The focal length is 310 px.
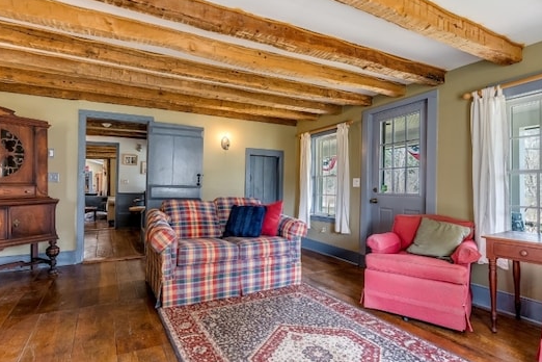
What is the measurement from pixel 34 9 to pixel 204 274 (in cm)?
238

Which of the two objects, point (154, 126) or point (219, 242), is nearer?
point (219, 242)

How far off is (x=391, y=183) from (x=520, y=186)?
1.37m

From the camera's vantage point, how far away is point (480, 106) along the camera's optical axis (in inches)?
119

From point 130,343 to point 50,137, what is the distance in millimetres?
3317

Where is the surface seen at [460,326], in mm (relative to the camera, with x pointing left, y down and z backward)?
(-1434, 1100, -2361)

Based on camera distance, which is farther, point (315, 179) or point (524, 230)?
point (315, 179)

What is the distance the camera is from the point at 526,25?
8.03 feet

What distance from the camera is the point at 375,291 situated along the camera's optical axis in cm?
276

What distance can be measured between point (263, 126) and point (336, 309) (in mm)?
3762

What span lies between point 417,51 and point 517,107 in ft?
3.54

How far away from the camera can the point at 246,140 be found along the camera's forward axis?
560 cm

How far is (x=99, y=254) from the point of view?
4698mm

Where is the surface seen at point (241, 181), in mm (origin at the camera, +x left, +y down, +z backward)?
(543, 14, -5584)

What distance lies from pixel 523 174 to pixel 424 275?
1414mm

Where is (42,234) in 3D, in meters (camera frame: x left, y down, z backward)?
(2.73, 0.64, -3.57)

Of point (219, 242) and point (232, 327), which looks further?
point (219, 242)

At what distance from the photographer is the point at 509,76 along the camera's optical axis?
2.92 m

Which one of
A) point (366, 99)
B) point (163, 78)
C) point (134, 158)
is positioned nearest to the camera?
point (163, 78)

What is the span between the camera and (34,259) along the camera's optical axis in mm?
3757

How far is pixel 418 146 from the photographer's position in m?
3.76

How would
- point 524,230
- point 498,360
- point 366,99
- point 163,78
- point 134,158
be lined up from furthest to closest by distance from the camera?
point 134,158 → point 366,99 → point 163,78 → point 524,230 → point 498,360

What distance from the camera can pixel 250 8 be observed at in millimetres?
2176
